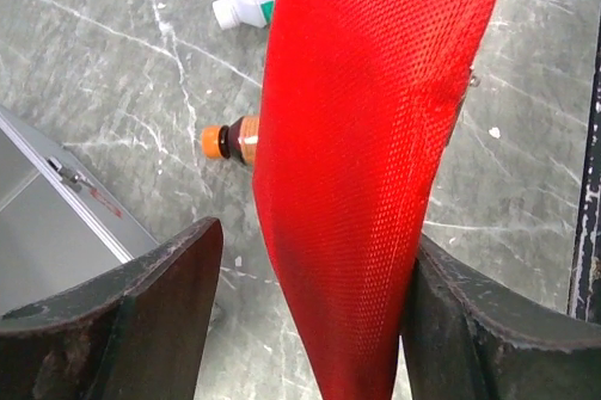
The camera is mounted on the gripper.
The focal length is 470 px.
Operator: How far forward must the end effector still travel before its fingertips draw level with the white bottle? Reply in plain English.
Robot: Looking down the gripper's axis, the fingertips are behind the white bottle by 13.3 in.
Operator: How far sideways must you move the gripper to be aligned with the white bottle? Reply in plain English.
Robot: Taken left-right from the claw, the white bottle is located 3.1 in to the left.
